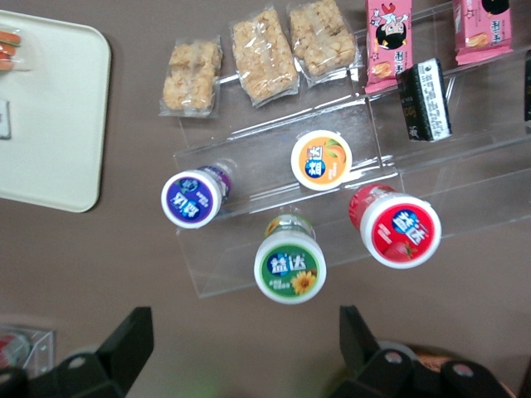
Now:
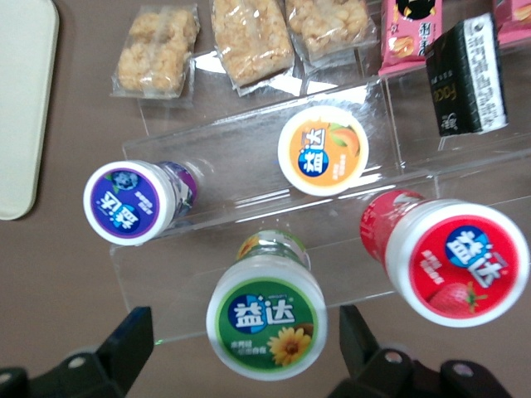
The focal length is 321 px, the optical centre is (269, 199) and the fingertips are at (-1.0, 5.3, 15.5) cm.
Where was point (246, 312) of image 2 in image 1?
[277, 264]
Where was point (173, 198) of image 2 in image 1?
[220, 194]
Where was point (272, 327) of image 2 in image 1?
[293, 272]
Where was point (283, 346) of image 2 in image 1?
[299, 282]
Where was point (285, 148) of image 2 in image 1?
[296, 159]
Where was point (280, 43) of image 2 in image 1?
[287, 70]
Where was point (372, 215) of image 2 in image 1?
[356, 202]
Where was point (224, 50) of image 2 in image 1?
[244, 75]
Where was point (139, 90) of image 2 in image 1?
[180, 110]
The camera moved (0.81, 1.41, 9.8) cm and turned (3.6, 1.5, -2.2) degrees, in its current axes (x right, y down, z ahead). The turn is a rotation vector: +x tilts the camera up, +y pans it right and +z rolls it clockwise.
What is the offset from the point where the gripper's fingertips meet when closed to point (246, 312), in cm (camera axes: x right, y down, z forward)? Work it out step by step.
Match in image 1: (277, 264)
Lens distortion: small
Without the rotation = (277, 264) rotated by (-3.6, -1.5, 2.2) degrees = (266, 285)
Disparity in y = 285 - 312 = -27 px
Pixels from centre = 285 - 199 = 86 px
Depth = (focal length × move down - pixels from centre × move ahead) / disparity = (321 × 1.41 - 86 × 9.8) / (-27) = (452.61 - 842.8) / (-27) = -390.19 / (-27) = 14.5 cm
Right of the camera = (x - centre x) × depth / focal length = (246 - 269) × 14.5 / 321 = -1.0 cm
Down from the camera = (y - centre y) × depth / focal length = (312 - 199) × 14.5 / 321 = 5.1 cm
From the fingertips = (right, down, depth) - fingertips = (-1.0, 5.1, 14.5) - (-1.0, 5.3, 15.5) = (0.0, -0.2, -1.0) cm
If I closed now, would that point be between the fingertips? yes
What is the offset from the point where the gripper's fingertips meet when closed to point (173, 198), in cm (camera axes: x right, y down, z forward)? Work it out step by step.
Match in image 1: (220, 194)
Lens distortion: small
Without the rotation = (220, 194) rotated by (-3.6, -1.5, 2.2) degrees = (211, 212)
Disparity in x = 211 - 173 = 38 px
Pixels from centre = 211 - 269 = -58 px
Depth = (focal length × move right - pixels from centre × move ahead) / disparity = (321 × 0.81 - (-58) × 9.8) / 38 = (260.01 - (-568.4)) / 38 = 828.41 / 38 = 21.8 cm
Right of the camera = (x - centre x) × depth / focal length = (173 - 269) × 21.8 / 321 = -6.5 cm
Down from the camera = (y - centre y) × depth / focal length = (198 - 199) × 21.8 / 321 = -0.1 cm
From the fingertips = (right, down, depth) - fingertips = (-6.5, -0.1, 21.8) - (-1.0, 5.3, 15.5) = (-5.5, -5.4, 6.3) cm
If I closed now, would that point be between the fingertips? no
